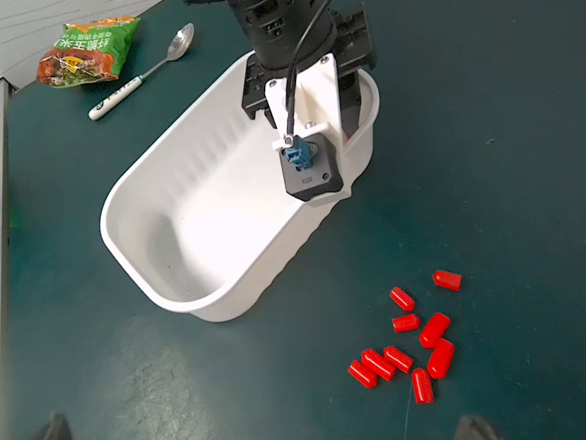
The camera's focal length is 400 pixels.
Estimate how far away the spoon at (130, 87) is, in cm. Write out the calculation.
Real size ~ 18.4 cm
Opposite edges: (95, 119), (194, 31)
Size in pixels = sqrt((194 - 95)**2 + (119 - 31)**2) = 132 px
Distance from the camera = focal length * real size / size in pixels = 400 * 18.4 / 132 = 55.8 cm
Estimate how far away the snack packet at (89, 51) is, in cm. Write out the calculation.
Real size ~ 12.6 cm
Opposite edges: (41, 59), (129, 46)
Size in pixels = sqrt((129 - 41)**2 + (59 - 46)**2) = 89 px
Distance from the camera = focal length * real size / size in pixels = 400 * 12.6 / 89 = 56.6 cm
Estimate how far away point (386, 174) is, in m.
0.37
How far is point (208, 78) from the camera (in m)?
0.53
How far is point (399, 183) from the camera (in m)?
0.36
